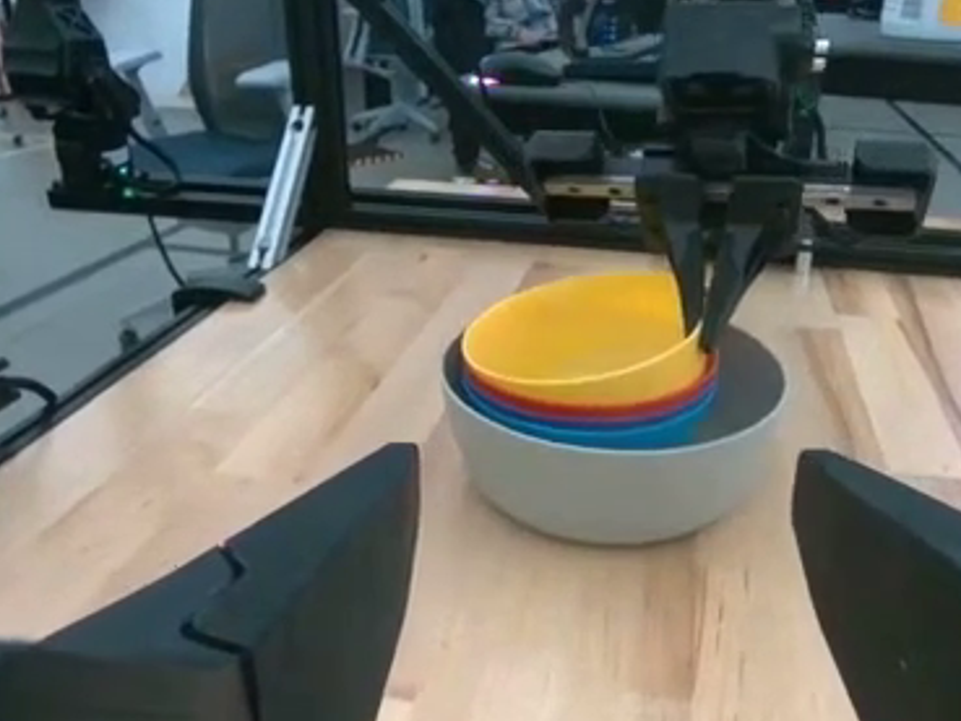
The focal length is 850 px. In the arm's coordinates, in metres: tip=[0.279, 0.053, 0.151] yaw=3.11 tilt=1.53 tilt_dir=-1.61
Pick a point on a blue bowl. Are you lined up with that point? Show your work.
Blue bowl: pixel (615, 433)
Spot straight below the gripper: below the picture
Offset right in the picture ≈ 0.021 m
Offset up in the picture ≈ 0.199 m
Picture right, in the arm's axes = (cos(yaw), sin(yaw)) = (cos(3.11), sin(3.11)) = (-1.000, 0.032)
Picture up, in the arm's axes = (-sin(yaw), cos(yaw)) = (-0.032, -1.000)
Move = offset right × picture right + offset up × picture up = 0.021 × (-1.000, 0.032) + 0.199 × (-0.032, -1.000) = (-0.027, -0.198) m
Goal = tip + move = (0.279, 0.053) + (-0.027, -0.198) = (0.252, -0.145) m
Length of the move = √((-0.027)² + (-0.198)²) = 0.200 m
Lined up (within 0.02 m)? 0.200 ≥ 0.02, so no
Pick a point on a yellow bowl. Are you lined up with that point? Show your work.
Yellow bowl: pixel (574, 339)
Spot straight below the gripper: below the picture
Offset right in the picture ≈ 0.007 m
Offset up in the picture ≈ 0.290 m
Picture right, in the arm's axes = (cos(yaw), sin(yaw)) = (cos(3.11), sin(3.11)) = (-1.000, 0.032)
Picture up, in the arm's axes = (-sin(yaw), cos(yaw)) = (-0.032, -1.000)
Move = offset right × picture right + offset up × picture up = 0.007 × (-1.000, 0.032) + 0.290 × (-0.032, -1.000) = (-0.016, -0.290) m
Goal = tip + move = (0.279, 0.053) + (-0.016, -0.290) = (0.263, -0.237) m
Length of the move = √((-0.016)² + (-0.290)²) = 0.290 m
Lined up (within 0.02 m)? 0.290 ≥ 0.02, so no
